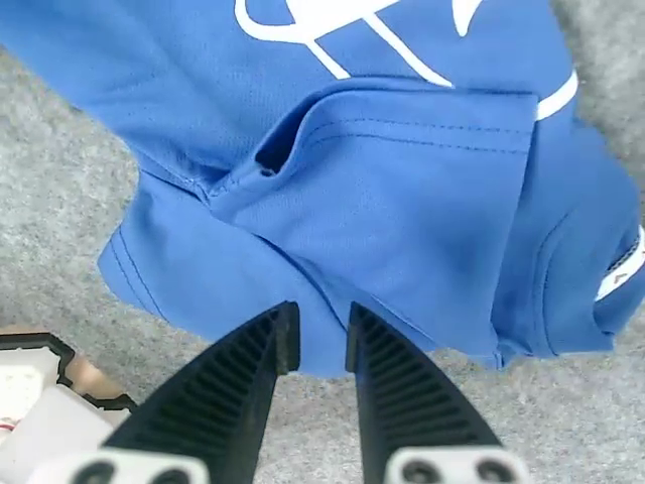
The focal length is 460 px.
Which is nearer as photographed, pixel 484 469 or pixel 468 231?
pixel 484 469

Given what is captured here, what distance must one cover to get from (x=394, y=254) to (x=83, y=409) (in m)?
0.177

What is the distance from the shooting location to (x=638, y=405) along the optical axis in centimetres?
23.8

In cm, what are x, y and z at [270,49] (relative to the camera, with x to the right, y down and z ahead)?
(-1.7, -6.7, 16.2)

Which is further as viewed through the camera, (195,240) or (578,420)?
(578,420)

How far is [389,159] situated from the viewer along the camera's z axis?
0.168 m

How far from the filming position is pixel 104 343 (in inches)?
9.33

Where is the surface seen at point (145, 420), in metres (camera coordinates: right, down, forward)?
(-0.031, 0.033, 0.084)

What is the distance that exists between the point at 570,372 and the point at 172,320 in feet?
0.643

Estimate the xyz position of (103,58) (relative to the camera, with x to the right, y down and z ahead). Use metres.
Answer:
(-0.077, -0.064, 0.165)

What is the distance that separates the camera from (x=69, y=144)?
0.187 meters

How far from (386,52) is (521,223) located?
0.082 meters

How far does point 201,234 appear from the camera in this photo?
193 millimetres

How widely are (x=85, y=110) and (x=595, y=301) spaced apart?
0.692 feet

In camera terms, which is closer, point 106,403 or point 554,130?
point 554,130

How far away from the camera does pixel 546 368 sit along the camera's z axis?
0.229 metres

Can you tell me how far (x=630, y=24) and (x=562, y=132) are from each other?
42 millimetres

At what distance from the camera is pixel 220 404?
0.091m

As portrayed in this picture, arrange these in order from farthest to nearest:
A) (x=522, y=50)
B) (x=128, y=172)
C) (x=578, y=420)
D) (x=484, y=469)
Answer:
(x=578, y=420) → (x=128, y=172) → (x=522, y=50) → (x=484, y=469)

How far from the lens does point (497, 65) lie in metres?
0.154

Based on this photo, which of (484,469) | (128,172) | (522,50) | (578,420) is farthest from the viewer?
(578,420)

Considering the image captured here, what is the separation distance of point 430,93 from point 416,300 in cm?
8.0

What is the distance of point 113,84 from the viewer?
0.551 ft
